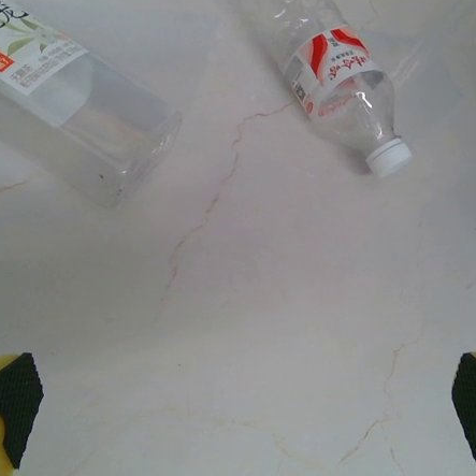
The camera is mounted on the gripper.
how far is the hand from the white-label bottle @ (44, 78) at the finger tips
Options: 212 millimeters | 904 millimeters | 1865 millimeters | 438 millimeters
212 millimeters
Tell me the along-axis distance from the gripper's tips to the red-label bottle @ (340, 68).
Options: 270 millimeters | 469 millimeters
270 millimeters
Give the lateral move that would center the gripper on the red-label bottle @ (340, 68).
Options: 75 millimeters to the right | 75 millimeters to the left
75 millimeters to the right
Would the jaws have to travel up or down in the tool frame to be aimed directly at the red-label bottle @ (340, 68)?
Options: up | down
up
